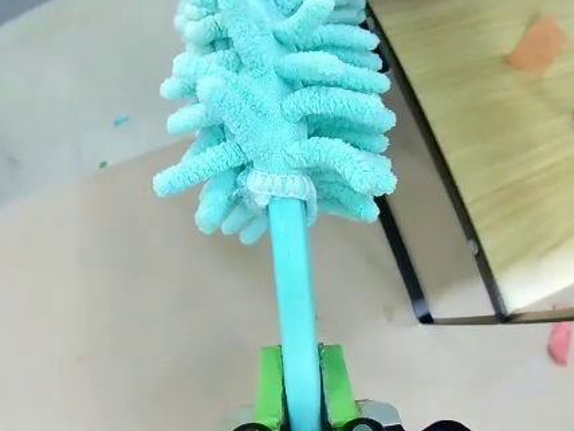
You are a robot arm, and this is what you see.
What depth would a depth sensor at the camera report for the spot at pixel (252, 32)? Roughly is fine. approximately 112 millimetres
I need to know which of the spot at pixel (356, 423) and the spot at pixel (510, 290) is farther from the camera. the spot at pixel (510, 290)
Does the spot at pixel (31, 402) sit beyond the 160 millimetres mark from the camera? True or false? true
